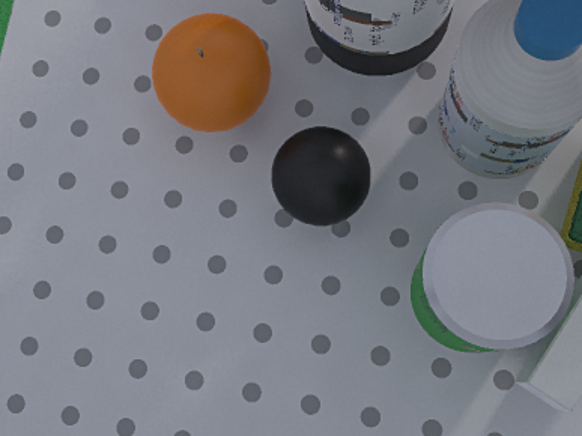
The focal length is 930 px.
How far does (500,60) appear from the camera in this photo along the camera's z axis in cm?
41.5

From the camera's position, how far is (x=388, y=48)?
51.5cm

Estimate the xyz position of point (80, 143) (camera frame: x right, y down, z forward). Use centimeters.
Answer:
(-13.2, -4.7, 57.2)

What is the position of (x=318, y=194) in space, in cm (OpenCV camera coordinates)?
(1.4, -1.3, 50.3)

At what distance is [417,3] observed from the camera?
45.8cm

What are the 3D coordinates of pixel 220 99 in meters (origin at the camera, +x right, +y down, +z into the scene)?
(-0.039, -0.066, 0.512)

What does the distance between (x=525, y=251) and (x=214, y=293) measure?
20.1cm

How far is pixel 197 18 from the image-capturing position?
1.708 feet

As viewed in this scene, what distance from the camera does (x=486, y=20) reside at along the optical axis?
1.402 ft

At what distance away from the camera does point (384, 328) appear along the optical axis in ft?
1.77

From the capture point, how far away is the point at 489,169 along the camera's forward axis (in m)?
0.53

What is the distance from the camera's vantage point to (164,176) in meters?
0.56

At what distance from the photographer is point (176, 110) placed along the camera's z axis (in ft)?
1.71
